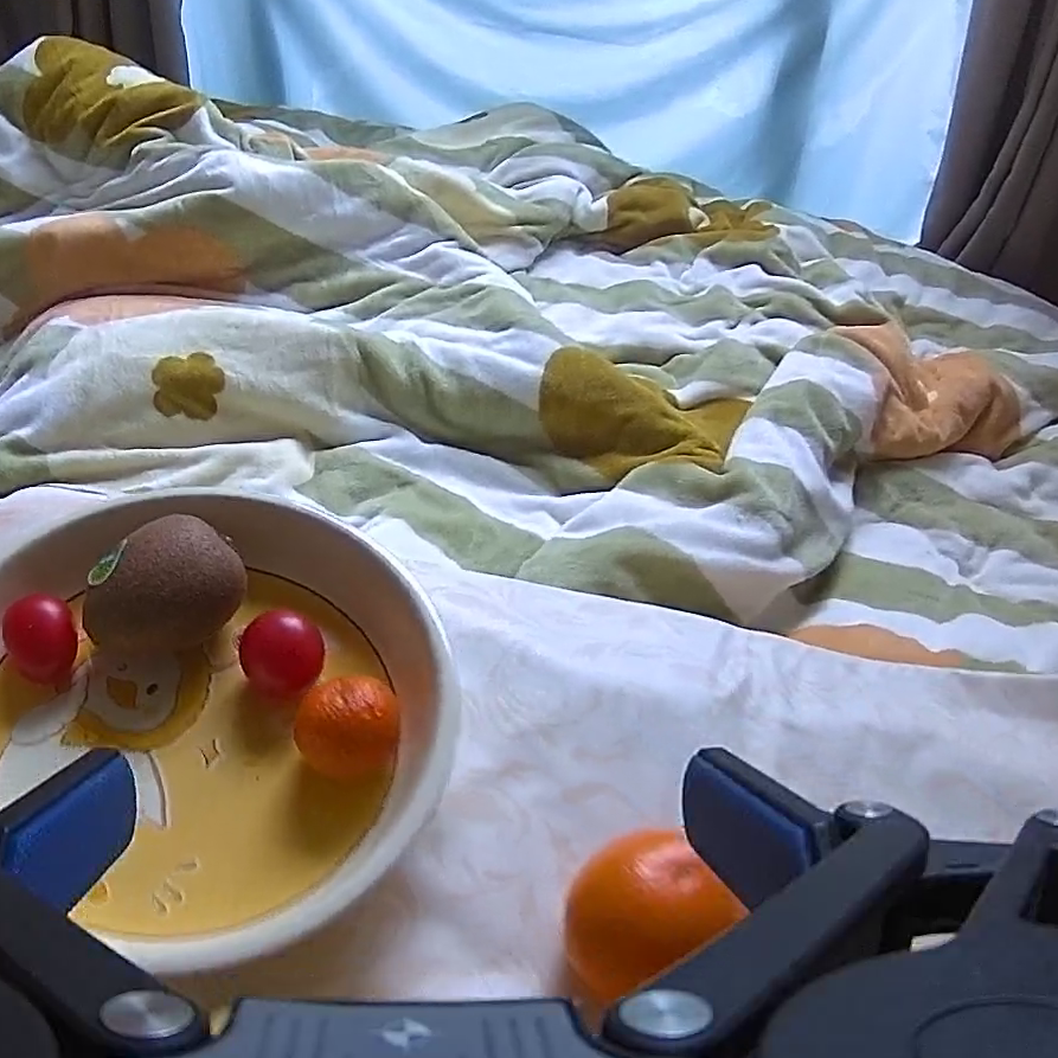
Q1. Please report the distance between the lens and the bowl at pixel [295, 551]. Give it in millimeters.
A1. 338 mm, roughly.

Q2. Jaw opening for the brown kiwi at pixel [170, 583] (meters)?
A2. Something like 0.060 m.

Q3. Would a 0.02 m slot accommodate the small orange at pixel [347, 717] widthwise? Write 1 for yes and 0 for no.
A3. 0

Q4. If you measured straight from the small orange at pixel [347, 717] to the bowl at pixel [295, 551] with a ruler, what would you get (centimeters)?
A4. About 8.9 cm, straight-line.

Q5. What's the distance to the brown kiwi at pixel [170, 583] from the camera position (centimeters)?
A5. It's roughly 29.5 cm from the lens.

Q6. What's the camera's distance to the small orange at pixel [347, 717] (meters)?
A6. The camera is 0.269 m from the small orange at pixel [347, 717].

